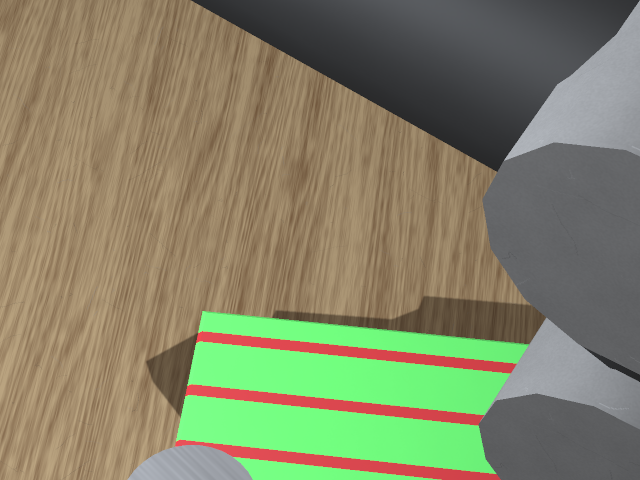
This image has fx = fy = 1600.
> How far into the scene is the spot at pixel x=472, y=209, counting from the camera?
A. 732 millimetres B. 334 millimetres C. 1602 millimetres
C
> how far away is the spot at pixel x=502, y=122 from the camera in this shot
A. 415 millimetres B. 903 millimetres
A
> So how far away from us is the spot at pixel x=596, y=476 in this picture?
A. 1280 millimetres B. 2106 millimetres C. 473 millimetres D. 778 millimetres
C
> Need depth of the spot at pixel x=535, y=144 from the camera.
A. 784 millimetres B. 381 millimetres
B
